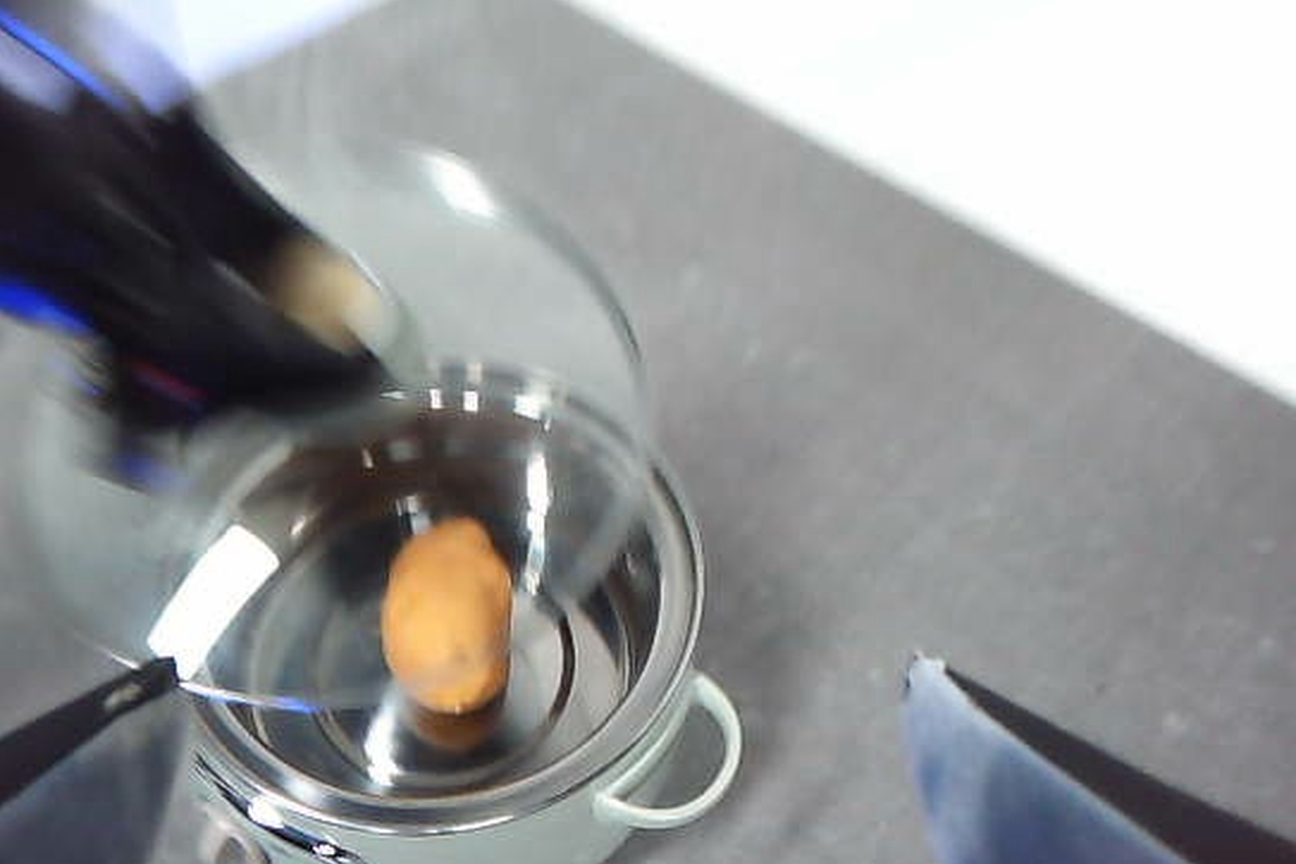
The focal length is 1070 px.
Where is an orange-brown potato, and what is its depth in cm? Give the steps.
Pixel: (449, 614)
Edges: (446, 521), (446, 712)
Size in pixels = 712 - 521 = 191 px
Real size ≈ 9.1 cm
Depth = focal length · real size / size in pixels = 1070 · 9.1 / 191 = 51.0 cm
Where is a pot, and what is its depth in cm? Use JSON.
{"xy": [488, 860], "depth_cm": 42.9}
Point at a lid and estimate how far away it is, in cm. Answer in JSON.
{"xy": [488, 309], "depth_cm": 75.9}
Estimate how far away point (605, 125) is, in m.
0.886
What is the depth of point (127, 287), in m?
0.294
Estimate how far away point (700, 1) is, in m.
0.902
